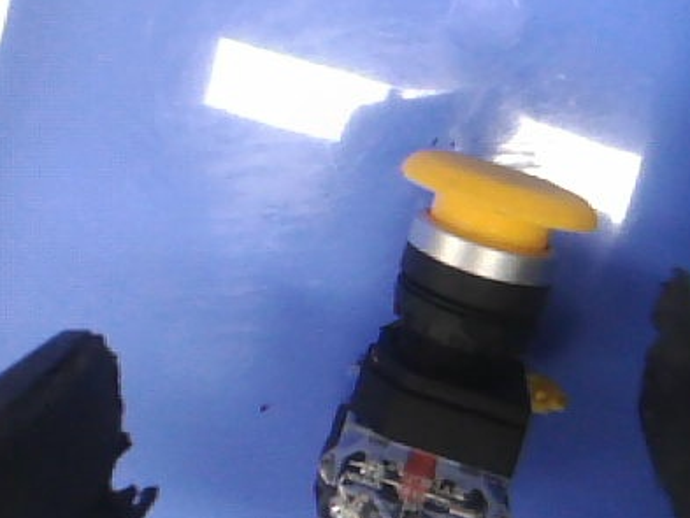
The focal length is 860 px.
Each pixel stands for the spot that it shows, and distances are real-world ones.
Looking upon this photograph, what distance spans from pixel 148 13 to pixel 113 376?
98 millimetres

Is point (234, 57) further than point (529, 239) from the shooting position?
Yes

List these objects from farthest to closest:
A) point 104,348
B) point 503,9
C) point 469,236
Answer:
point 503,9 > point 469,236 > point 104,348

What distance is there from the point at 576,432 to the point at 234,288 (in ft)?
0.262

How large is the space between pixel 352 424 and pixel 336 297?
34 mm

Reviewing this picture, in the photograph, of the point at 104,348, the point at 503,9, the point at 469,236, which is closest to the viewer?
the point at 104,348

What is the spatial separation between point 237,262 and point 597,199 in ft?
0.258

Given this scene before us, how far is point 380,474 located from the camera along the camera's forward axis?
6.44 inches

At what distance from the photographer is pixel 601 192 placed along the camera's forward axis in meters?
0.178

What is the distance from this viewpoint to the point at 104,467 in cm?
11.2

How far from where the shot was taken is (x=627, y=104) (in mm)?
176

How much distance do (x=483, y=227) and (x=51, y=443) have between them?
0.278 feet

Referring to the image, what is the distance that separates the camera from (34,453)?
9.3 cm

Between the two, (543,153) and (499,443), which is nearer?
(499,443)

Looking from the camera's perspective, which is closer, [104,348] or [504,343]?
[104,348]

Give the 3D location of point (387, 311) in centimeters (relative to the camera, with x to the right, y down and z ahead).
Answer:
(0.9, 1.1, 18.9)

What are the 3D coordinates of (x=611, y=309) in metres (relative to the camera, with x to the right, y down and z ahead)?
(0.056, 0.011, 0.182)

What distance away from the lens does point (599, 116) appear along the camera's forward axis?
0.177 metres

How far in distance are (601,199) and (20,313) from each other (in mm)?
130

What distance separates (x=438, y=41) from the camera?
0.585 ft

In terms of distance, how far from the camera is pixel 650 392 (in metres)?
0.115

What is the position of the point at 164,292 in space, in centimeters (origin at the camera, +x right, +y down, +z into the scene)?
(-4.0, 0.7, 19.4)

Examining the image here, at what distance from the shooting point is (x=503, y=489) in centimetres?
16.1
